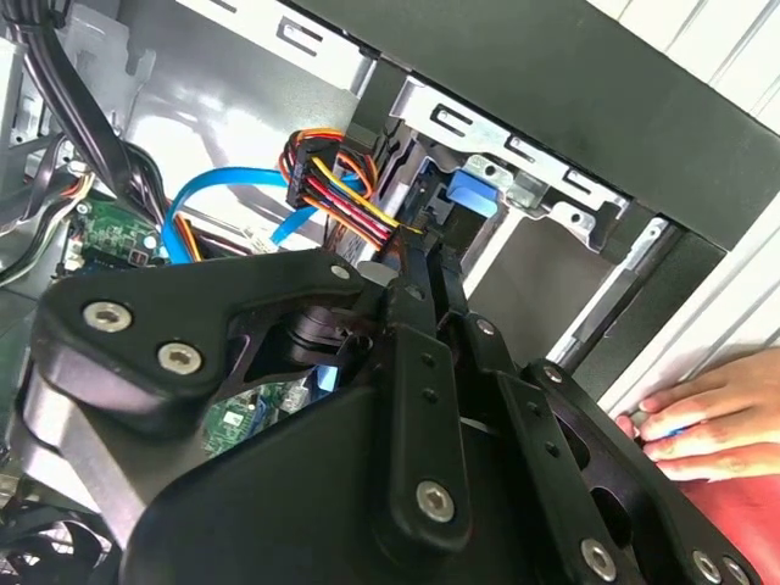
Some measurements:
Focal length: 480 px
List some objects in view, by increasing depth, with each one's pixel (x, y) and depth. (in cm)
1. blue flat cable: [274, 174]; 19.6 cm
2. black cable bundle: [126, 170]; 19.9 cm
3. black cable bundle: [40, 188]; 22.5 cm
4. blue flat cable: [297, 218]; 25.7 cm
5. green circuit board: [111, 229]; 30.3 cm
6. black cable bundle: [29, 256]; 30.3 cm
7. green circuit board: [229, 422]; 38.2 cm

